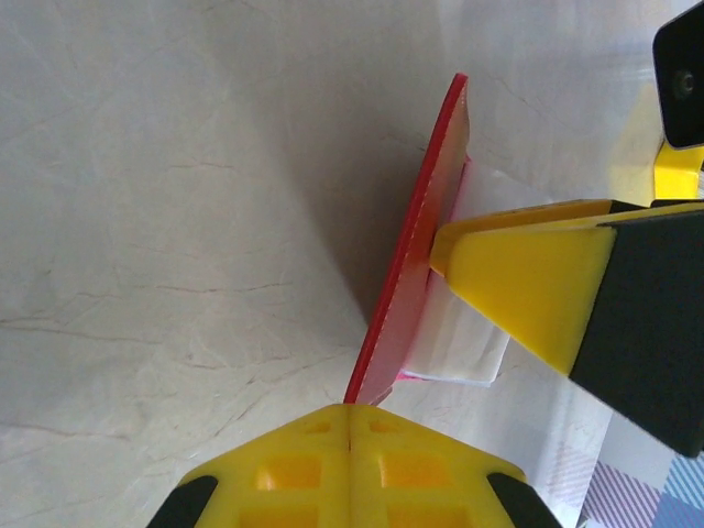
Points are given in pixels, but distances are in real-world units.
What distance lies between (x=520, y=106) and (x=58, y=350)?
0.223 metres

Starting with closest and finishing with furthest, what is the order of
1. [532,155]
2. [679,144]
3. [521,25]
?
[679,144], [521,25], [532,155]

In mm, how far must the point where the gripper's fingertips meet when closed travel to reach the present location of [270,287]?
57

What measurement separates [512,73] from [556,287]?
0.498ft

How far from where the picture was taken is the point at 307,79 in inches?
5.01

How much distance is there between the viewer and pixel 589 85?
0.912ft

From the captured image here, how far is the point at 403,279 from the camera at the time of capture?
0.126 meters

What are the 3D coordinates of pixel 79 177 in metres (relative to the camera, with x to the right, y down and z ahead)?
(-0.058, -0.019, 0.093)

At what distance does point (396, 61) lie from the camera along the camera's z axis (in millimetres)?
151

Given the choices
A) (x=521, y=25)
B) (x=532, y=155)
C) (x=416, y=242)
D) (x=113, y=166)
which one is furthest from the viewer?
(x=532, y=155)

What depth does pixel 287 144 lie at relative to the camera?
128 mm

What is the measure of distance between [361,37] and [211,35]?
0.173ft

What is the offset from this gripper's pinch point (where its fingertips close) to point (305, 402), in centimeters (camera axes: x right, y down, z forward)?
(-1.6, 1.5, 6.6)

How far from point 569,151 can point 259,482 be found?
0.286 meters

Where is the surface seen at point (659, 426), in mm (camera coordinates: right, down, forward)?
(68, 35, 93)

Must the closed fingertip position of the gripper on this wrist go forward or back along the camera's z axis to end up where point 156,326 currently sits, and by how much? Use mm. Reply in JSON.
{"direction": "forward", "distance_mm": 20}

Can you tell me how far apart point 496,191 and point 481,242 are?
3.49 inches

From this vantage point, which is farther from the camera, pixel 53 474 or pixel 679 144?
pixel 679 144

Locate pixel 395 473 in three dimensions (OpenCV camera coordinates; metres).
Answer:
(0.008, 0.034, 0.071)

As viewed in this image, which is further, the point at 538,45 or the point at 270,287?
the point at 538,45

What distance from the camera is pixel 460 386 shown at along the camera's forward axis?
0.805 ft

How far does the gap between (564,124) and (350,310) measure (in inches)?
7.73

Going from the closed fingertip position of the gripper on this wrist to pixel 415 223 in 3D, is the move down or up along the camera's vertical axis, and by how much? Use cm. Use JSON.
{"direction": "up", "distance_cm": 4.7}

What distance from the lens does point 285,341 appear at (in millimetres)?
145

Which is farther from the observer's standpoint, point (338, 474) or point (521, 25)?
point (521, 25)

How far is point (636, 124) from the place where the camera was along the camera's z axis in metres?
0.371

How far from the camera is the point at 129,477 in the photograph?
0.383ft
